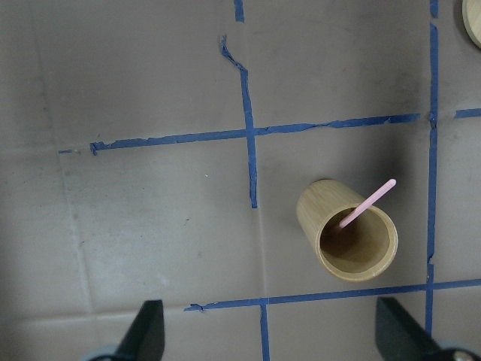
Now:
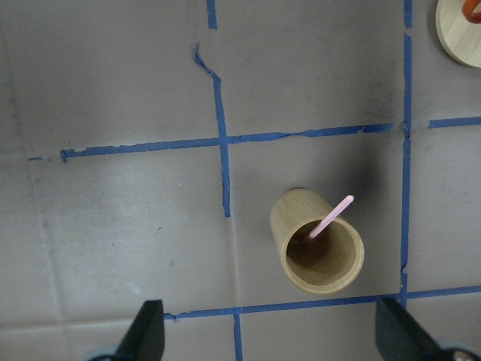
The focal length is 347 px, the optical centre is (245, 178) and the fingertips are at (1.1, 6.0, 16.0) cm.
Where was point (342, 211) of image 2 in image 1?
[379, 198]
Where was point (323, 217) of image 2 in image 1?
[358, 205]
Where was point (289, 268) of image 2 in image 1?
[323, 256]
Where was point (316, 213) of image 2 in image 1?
[349, 201]
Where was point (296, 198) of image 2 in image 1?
[325, 188]
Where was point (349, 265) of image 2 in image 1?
[382, 252]
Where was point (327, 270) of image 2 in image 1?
[358, 258]
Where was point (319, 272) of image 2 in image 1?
[350, 261]
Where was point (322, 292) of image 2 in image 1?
[356, 280]
